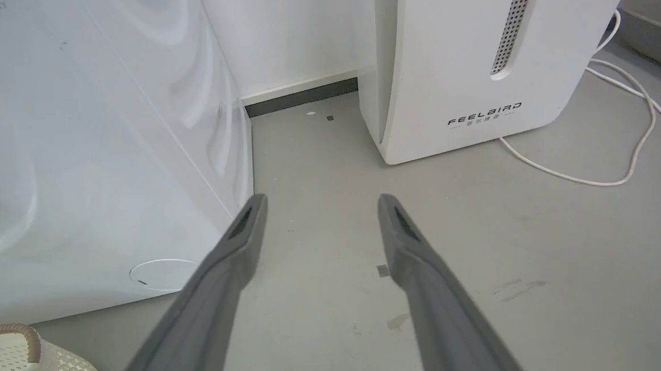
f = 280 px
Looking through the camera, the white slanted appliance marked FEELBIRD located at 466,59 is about 431 millimeters away.
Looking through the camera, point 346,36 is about 714 millimeters away.
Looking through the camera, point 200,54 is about 489 millimeters away.
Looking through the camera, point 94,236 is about 315 millimeters away.
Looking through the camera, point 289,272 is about 495 millimeters away.
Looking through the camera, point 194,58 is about 444 millimeters away.
